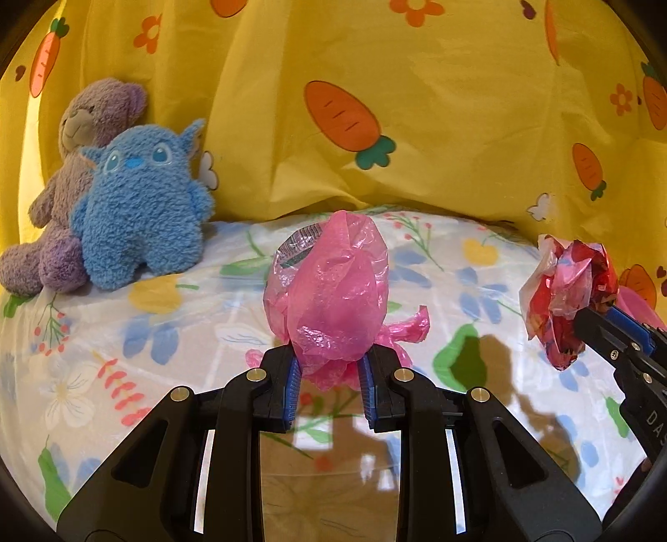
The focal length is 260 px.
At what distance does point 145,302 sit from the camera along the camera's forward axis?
215mm

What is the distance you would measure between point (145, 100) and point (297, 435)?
0.521 meters

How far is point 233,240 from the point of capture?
1.033ft

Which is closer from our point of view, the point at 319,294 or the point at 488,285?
the point at 319,294

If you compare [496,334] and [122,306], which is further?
[496,334]

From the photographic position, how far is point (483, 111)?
24.8cm

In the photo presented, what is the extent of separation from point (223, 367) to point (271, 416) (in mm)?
152

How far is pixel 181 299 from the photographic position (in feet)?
0.748

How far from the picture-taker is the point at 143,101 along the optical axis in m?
0.277

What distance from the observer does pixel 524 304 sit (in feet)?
0.402

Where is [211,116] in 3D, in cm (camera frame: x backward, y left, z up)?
(-24.7, 14.6, 18.3)

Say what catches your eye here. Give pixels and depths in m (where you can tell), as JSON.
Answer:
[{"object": "flowered bedsheet", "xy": [166, 317], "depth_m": 0.210}, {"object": "crumpled pink plastic bag", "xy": [329, 292], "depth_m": 0.079}, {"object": "purple teddy bear", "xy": [84, 138]}, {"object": "blue plush toy", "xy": [137, 208], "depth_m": 0.214}, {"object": "yellow carrot-print curtain", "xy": [375, 104], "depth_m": 0.314}, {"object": "wrapper", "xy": [563, 292]}]

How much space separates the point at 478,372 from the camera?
0.198m

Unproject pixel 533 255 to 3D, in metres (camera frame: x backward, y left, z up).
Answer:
(-0.347, -0.363, 0.018)

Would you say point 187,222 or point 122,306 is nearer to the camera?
point 122,306

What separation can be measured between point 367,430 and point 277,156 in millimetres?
299

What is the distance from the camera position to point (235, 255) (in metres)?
0.295

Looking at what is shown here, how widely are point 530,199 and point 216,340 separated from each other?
0.473 m
